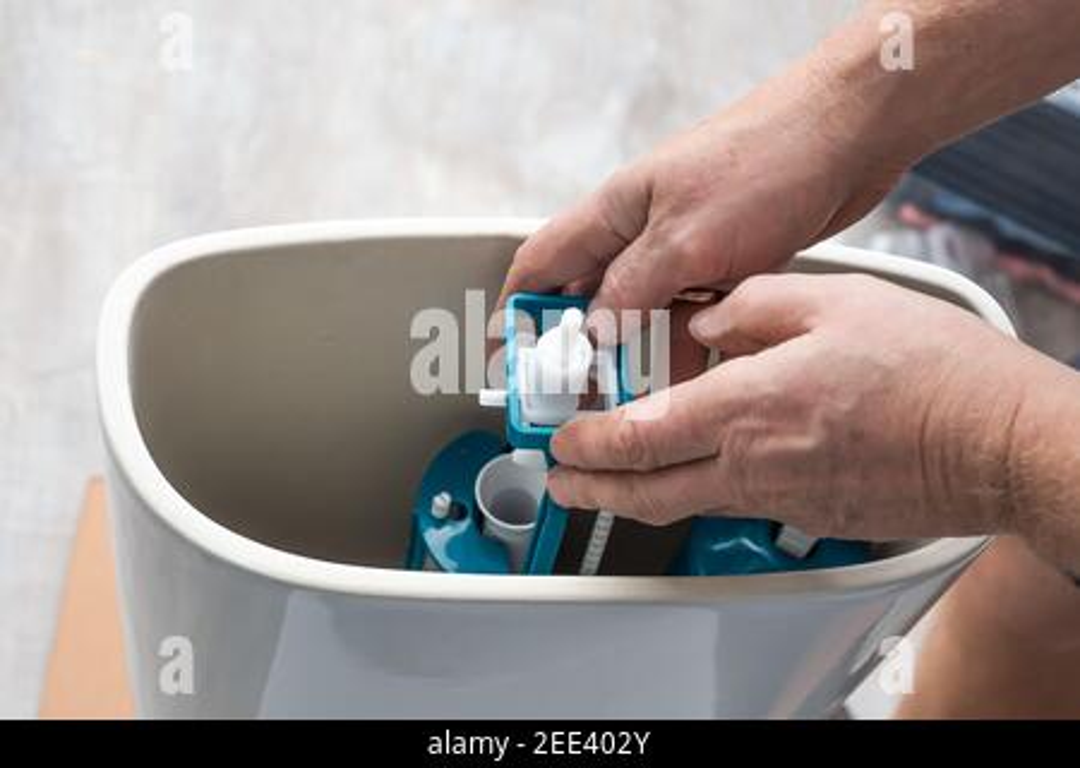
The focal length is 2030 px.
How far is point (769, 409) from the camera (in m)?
0.713
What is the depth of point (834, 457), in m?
0.714
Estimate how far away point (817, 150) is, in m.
0.781
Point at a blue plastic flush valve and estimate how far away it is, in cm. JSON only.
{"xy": [512, 471], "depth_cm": 84.1}
